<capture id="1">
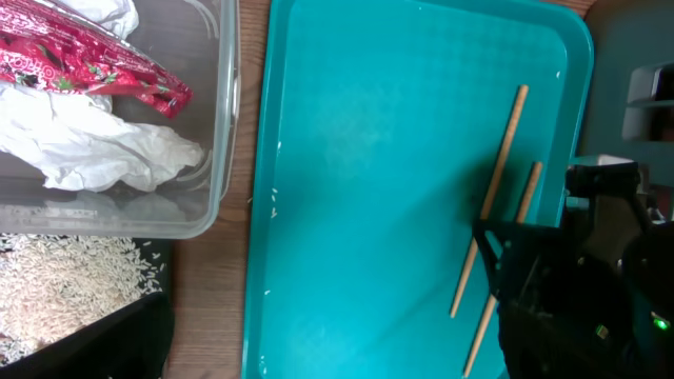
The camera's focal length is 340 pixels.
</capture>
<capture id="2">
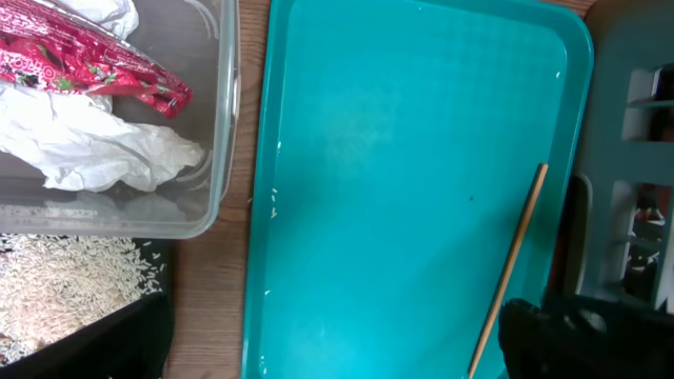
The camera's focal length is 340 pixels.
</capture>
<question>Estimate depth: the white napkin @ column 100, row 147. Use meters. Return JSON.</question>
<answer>{"value_m": 0.244}</answer>
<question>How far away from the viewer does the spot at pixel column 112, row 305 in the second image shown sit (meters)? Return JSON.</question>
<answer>{"value_m": 0.294}</answer>
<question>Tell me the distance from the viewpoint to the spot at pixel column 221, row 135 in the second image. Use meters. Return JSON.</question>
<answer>{"value_m": 0.194}</answer>
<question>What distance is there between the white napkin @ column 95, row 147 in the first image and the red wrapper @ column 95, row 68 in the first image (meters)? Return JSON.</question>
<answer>{"value_m": 0.057}</answer>
